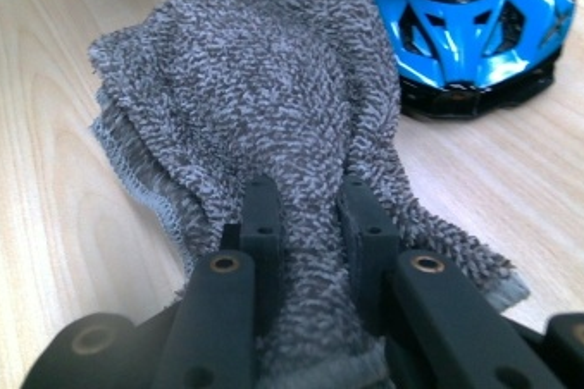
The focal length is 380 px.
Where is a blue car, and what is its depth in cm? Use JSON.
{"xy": [478, 26], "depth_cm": 11.9}
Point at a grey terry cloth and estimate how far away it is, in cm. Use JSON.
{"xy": [248, 92], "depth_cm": 10.4}
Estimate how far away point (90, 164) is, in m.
0.15
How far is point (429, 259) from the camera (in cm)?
6.9
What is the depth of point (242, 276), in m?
0.06
